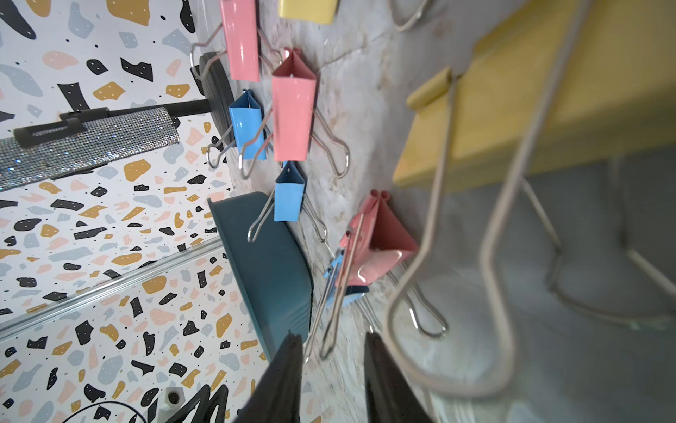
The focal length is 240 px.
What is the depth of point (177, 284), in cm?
78.0
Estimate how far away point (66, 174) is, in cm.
23.7
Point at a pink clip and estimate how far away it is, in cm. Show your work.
Location: (294, 80)
Edges: (272, 105), (313, 105)
Apparent size = 313 - 272 = 41 px
Real size ≈ 2.0 cm
Depth = focal length · real size / apparent size = 240 · 2.0 / 41 = 11.7 cm
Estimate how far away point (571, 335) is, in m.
0.057
